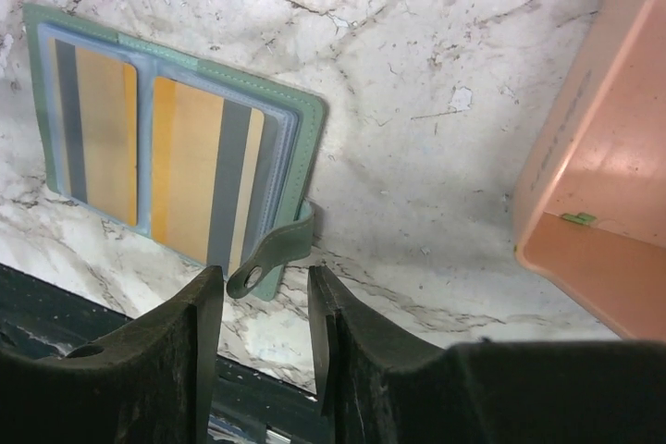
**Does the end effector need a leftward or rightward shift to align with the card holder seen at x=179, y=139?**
Left.

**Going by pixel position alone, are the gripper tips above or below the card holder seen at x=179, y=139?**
Below.

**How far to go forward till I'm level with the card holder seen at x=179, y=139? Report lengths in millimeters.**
73 mm.

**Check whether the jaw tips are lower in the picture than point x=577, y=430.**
No.

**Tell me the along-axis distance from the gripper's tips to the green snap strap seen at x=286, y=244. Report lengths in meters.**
0.02 m.

